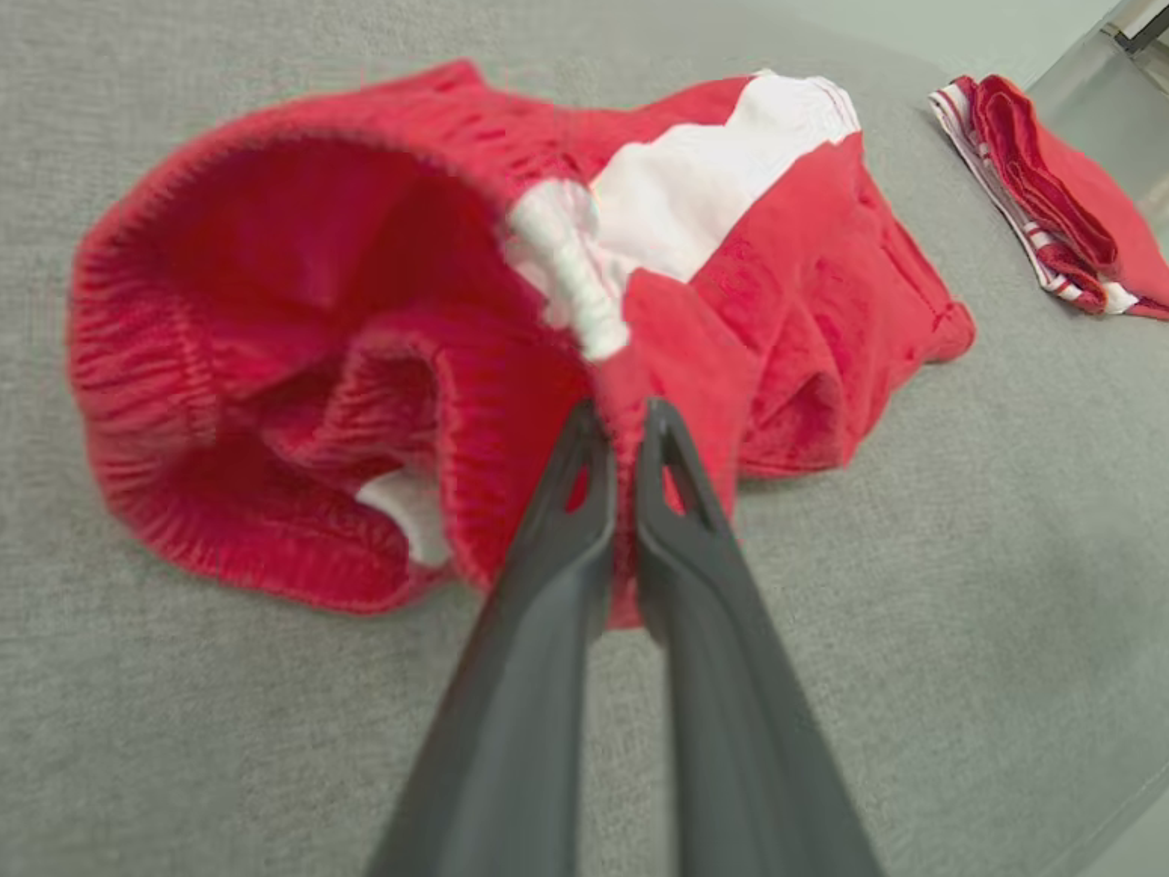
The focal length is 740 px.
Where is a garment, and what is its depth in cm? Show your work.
Location: (1074, 219)
Endpoints: (985, 79), (1130, 312)
Size in the image = sqrt((1130 - 985)**2 + (312 - 79)**2) = 274 px
True size ~ 16.8 cm
Distance from the camera = focal length * true size / size in the image = 740 * 16.8 / 274 = 45.4 cm
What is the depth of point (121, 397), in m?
0.110
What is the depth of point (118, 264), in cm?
10.3
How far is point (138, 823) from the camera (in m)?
0.120
